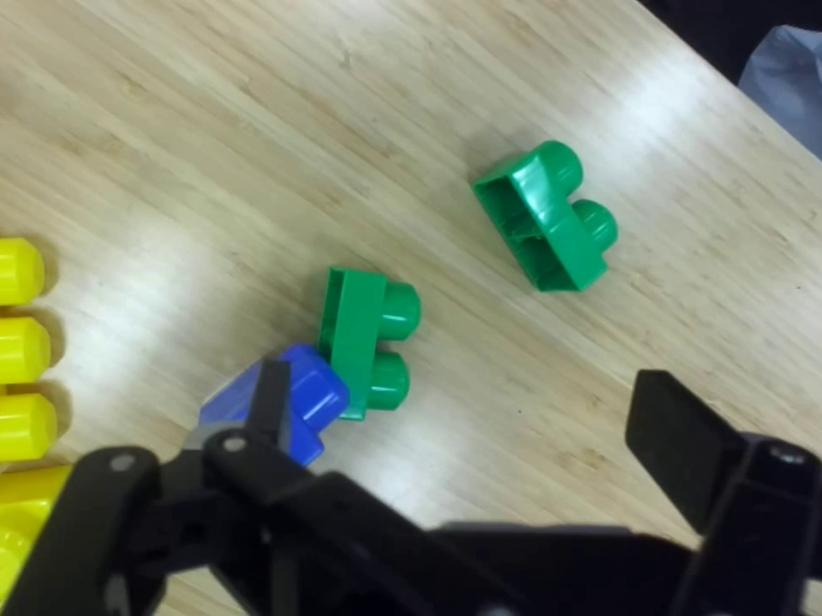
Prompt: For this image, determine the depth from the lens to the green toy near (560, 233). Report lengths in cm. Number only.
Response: 26.8

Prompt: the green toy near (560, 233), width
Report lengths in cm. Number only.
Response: 3.8

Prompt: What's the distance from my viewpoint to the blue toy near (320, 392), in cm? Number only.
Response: 22.4

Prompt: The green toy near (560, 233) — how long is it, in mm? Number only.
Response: 64

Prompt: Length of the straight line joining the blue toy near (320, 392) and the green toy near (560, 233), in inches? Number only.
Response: 4.9

